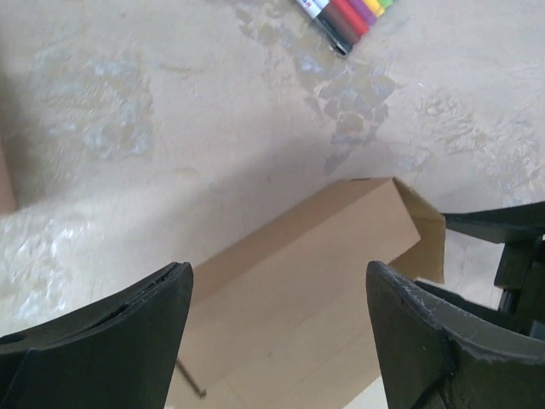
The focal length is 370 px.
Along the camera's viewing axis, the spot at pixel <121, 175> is 28.6 centimetres out.
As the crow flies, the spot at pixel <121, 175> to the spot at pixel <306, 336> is 18.1 centimetres.
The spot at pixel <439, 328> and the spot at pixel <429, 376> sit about 1.1 centimetres from each other.
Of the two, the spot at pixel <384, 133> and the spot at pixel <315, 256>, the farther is the spot at pixel <384, 133>.
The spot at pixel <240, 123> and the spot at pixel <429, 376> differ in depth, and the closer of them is the spot at pixel <429, 376>.
